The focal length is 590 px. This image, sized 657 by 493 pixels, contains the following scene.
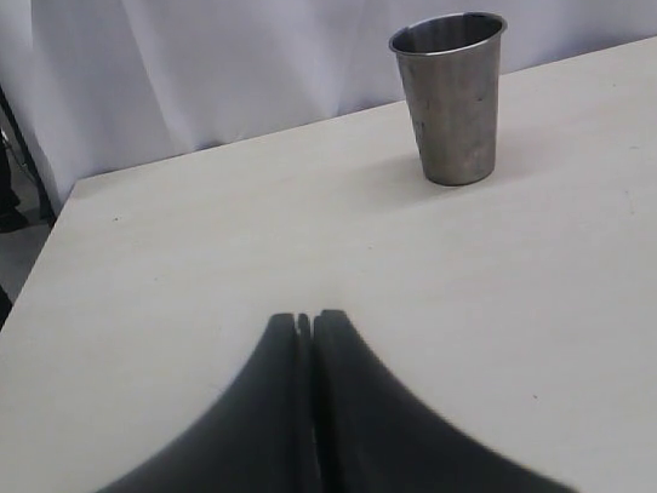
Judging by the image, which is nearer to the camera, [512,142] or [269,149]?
[512,142]

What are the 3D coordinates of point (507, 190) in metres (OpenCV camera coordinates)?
(0.145, -0.046, 0.490)

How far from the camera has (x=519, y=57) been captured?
27.07 inches

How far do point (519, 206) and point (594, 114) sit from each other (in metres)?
0.16

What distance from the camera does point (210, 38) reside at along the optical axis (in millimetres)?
610

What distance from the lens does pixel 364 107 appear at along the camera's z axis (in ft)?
2.26

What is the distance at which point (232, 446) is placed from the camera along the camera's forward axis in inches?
2.75

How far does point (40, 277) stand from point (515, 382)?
41.6 centimetres

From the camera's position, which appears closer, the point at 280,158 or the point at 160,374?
the point at 160,374

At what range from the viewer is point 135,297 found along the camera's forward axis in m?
0.48

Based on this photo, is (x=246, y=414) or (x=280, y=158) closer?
(x=246, y=414)

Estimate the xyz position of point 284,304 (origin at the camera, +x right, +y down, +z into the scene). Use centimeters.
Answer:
(-3.2, 4.2, 43.1)

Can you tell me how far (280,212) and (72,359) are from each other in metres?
0.21

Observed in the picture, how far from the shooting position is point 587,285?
385 millimetres

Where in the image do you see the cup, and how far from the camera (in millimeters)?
(452, 96), 458 millimeters

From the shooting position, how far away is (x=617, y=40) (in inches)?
27.20

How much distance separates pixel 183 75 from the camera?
0.63m

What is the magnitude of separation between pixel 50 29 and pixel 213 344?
387 millimetres
